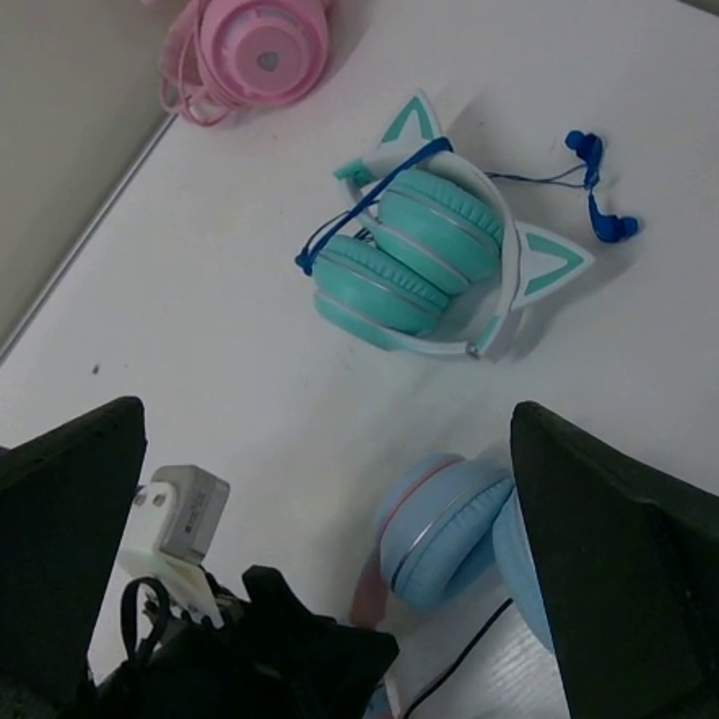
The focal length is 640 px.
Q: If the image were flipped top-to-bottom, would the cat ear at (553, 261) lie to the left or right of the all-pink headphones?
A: right
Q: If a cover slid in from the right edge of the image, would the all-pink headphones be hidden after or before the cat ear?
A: after
